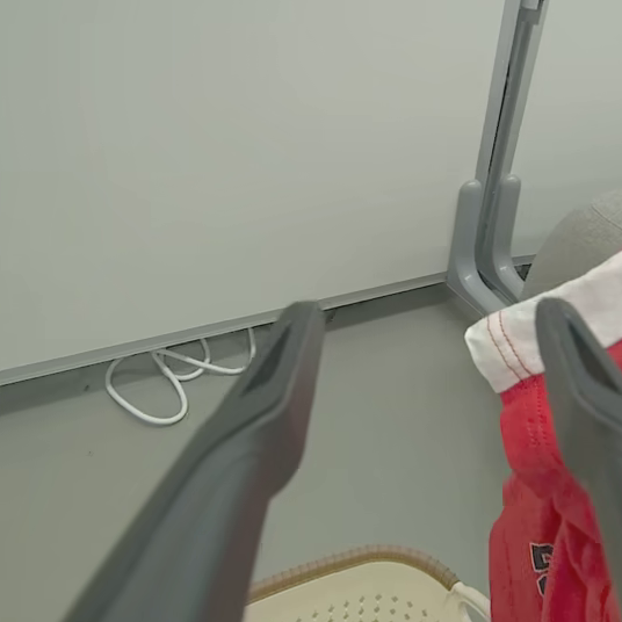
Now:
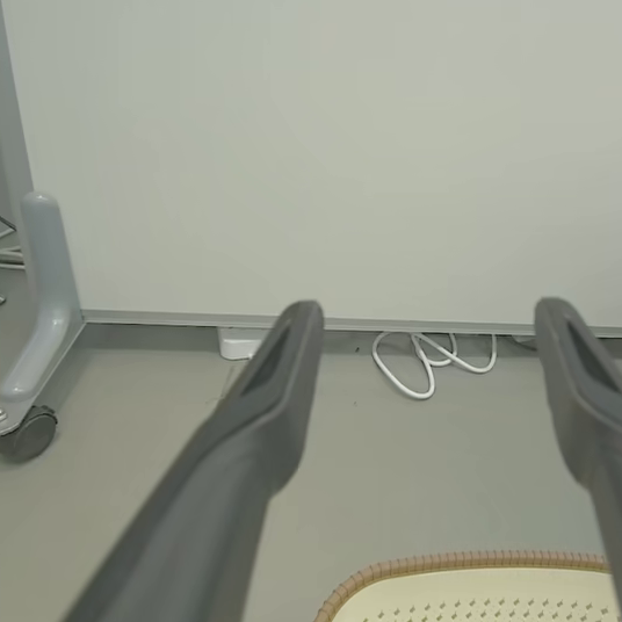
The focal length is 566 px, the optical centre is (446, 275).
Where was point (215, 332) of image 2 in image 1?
out of view
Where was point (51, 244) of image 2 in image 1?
out of view
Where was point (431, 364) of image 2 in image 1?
[180, 380]
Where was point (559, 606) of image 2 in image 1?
[332, 609]
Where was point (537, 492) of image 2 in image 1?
[317, 482]
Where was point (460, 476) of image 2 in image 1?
hidden
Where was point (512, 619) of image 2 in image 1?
out of view
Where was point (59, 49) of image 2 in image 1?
out of view
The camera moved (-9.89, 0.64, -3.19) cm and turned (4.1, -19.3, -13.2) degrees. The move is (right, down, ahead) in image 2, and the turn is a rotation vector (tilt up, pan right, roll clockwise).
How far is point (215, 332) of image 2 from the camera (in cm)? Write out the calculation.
In image 1: out of view, so can't triangulate
Estimated depth ≈ 87.3 cm
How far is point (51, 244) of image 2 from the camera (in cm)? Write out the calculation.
In image 1: out of view, so can't triangulate
Estimated depth ≈ 68.8 cm
